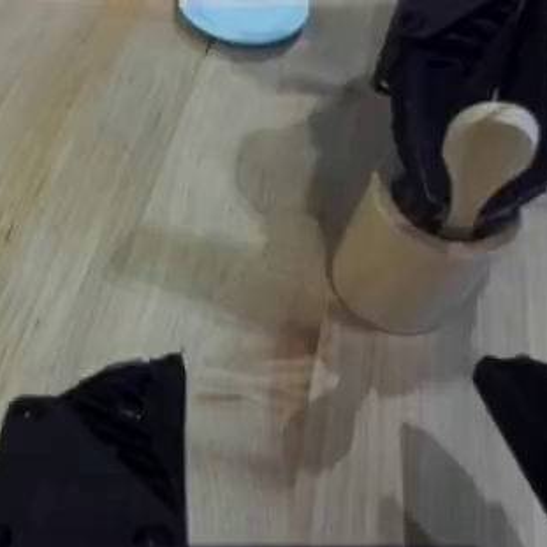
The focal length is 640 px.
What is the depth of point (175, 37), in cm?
37.3
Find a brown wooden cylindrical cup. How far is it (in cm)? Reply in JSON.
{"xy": [408, 275], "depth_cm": 25.2}
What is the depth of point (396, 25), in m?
0.23
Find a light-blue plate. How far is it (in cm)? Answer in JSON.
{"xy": [245, 25], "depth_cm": 37.7}
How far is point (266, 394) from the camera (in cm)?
26.2
